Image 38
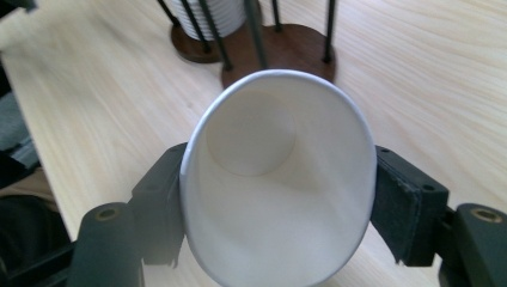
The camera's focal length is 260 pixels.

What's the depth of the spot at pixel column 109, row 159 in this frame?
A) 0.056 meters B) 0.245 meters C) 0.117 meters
B

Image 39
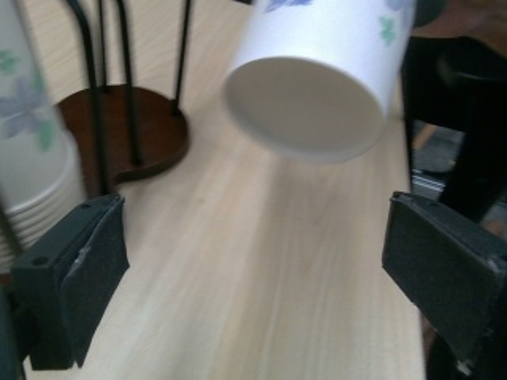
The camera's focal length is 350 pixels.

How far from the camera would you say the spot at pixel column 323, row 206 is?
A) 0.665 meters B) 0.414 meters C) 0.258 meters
C

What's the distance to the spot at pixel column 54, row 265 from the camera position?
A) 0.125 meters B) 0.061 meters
B

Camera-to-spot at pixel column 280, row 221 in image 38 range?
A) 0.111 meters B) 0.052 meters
A

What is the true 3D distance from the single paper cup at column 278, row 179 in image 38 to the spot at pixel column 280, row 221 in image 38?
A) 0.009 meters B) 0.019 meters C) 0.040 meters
C

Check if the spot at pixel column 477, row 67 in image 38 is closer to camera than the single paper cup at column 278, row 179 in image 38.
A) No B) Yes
A

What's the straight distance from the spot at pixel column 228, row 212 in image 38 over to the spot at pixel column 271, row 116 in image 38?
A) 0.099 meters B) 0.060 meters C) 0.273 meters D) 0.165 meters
B

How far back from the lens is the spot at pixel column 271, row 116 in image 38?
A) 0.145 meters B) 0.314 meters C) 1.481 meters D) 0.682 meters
A

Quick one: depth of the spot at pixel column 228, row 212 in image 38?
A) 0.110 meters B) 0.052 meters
A

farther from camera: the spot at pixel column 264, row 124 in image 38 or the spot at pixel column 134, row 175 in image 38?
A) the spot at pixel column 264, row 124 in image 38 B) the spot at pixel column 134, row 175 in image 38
B

